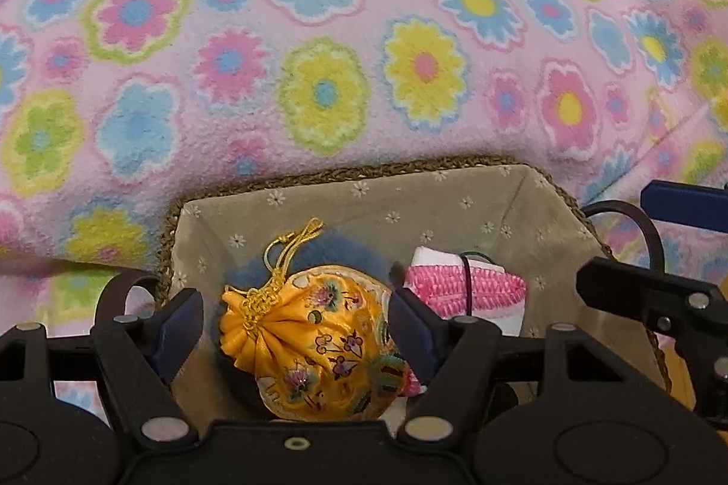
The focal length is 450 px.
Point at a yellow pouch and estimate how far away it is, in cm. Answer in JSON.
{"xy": [310, 333], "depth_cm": 18.6}
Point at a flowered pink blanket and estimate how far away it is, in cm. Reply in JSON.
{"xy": [56, 31], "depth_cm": 23.4}
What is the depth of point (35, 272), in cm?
25.1
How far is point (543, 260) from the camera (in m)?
0.24
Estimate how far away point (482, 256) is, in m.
0.28
